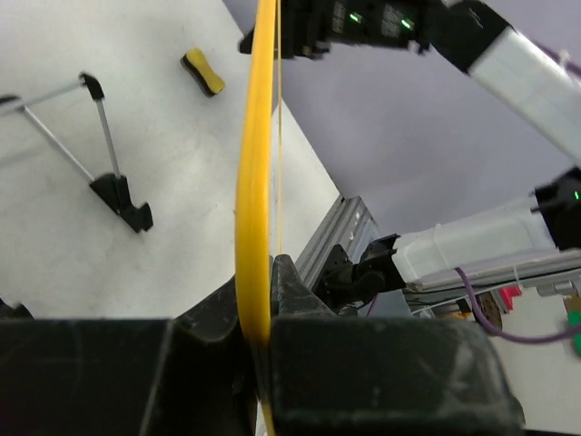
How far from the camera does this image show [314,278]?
604 mm

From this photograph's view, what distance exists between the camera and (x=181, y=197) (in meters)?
0.45

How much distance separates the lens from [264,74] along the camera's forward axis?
0.285 ft

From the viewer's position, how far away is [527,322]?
7.737 feet

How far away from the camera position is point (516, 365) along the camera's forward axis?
231.5 centimetres

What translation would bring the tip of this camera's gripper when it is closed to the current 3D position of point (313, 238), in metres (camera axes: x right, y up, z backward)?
(0.060, -0.014, -0.503)

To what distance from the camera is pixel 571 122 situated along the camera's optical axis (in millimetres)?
365

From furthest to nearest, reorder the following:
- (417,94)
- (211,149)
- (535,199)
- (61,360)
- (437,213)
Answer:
(437,213), (417,94), (211,149), (535,199), (61,360)

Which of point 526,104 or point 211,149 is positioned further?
point 211,149

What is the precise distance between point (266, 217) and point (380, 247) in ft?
1.70

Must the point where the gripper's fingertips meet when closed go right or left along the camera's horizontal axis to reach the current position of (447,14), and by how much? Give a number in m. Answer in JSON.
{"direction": "right", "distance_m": 0.171}

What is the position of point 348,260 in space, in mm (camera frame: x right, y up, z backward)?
(127, -76, -703)

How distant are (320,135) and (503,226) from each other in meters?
0.46

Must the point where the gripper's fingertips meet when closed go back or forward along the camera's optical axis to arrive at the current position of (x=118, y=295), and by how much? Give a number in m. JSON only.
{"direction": "forward", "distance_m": 0.205}

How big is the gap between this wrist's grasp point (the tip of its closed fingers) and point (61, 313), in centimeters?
25.9

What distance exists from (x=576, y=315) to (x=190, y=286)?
8.919ft

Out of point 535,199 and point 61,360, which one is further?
point 535,199

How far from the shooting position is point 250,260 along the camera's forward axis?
64mm

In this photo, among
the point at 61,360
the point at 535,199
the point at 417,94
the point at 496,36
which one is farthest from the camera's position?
the point at 417,94

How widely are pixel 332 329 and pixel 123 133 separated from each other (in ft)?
1.47

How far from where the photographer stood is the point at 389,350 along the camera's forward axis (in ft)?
0.11

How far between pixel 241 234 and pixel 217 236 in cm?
42.3

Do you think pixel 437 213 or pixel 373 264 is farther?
pixel 437 213

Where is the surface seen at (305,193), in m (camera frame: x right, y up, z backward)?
(0.042, 0.054, -0.683)

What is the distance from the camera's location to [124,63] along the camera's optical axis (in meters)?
0.45

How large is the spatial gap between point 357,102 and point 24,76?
56.8 cm

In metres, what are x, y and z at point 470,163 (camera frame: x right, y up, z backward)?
(0.375, 0.115, -0.709)
